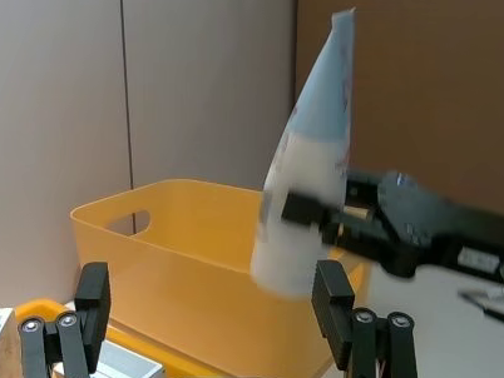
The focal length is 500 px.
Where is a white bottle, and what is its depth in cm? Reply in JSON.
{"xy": [310, 163], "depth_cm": 27.5}
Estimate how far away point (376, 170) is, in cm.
91.1
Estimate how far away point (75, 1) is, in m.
0.539
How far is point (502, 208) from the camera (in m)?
0.795
